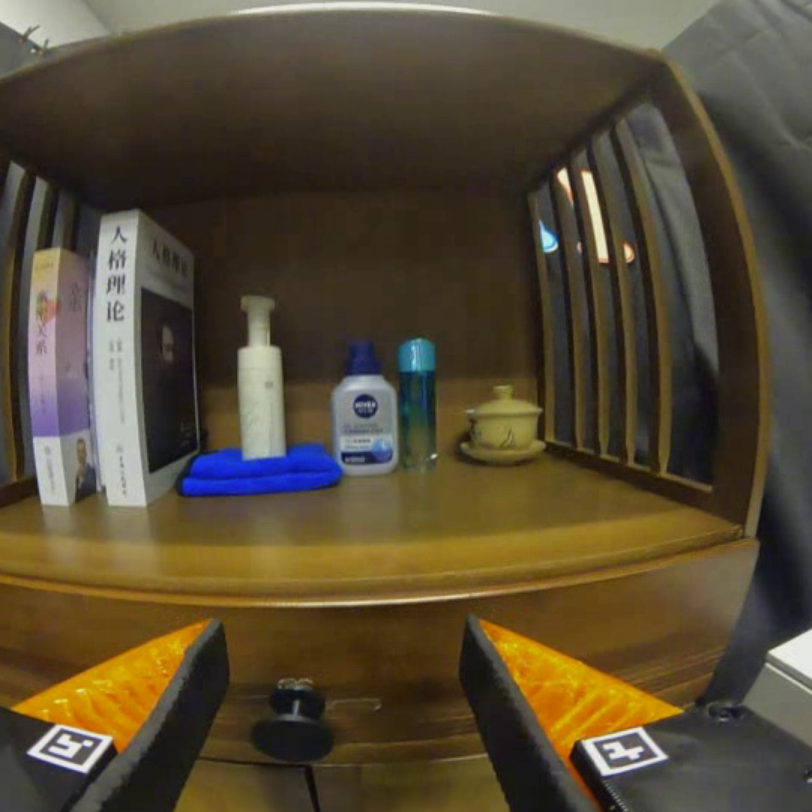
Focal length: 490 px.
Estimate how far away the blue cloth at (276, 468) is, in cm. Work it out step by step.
Real size ≈ 12.9 cm
Endpoints: (185, 476), (338, 464)
Apparent size = √((338 - 185)² + (476 - 464)²) = 153 px
Distance = focal length · real size / apparent size = 490 · 12.9 / 153 = 41.3 cm
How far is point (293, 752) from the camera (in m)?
0.17
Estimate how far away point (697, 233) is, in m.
0.87
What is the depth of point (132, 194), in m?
0.47
